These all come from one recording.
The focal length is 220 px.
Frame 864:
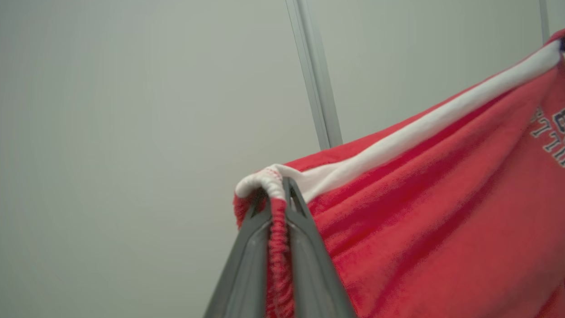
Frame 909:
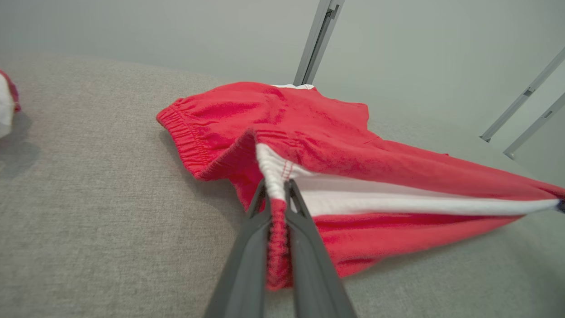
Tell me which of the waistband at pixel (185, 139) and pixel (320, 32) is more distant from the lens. pixel (320, 32)
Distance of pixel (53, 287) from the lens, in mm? 102 mm
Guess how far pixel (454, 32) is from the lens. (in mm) 678 mm
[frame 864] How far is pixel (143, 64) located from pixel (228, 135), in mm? 188 mm
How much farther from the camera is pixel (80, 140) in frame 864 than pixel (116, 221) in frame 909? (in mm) 236 mm
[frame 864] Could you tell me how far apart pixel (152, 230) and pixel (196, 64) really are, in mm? 318 mm
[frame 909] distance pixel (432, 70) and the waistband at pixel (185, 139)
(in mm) 891 mm
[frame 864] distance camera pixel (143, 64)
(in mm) 374 mm
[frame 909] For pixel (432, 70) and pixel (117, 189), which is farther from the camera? pixel (432, 70)
